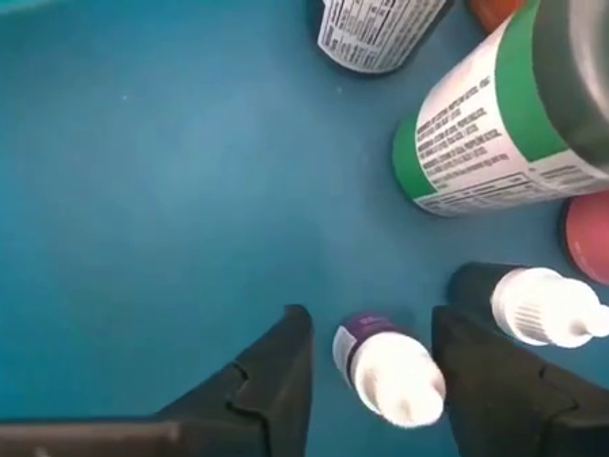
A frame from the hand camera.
[request] How big is the gap between the gripper tips and the tiny food coloring bottle (inches)?
[reply] 0.9
